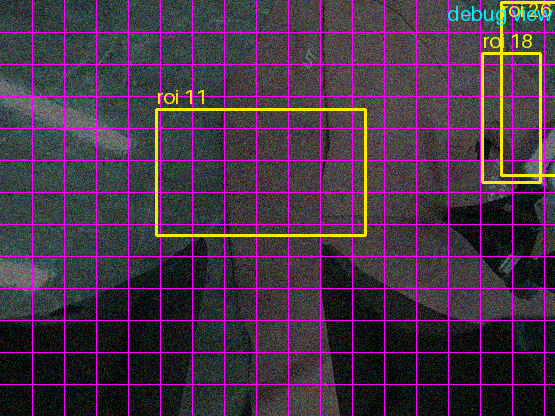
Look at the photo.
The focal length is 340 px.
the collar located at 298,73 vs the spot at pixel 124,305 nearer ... The spot at pixel 124,305.
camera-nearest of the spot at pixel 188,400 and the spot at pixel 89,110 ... The spot at pixel 89,110.
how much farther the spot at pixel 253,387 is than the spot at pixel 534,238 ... 45 mm.
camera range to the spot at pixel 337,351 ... 108 mm.
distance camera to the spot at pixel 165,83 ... 228 mm.
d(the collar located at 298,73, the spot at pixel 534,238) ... 204 mm.
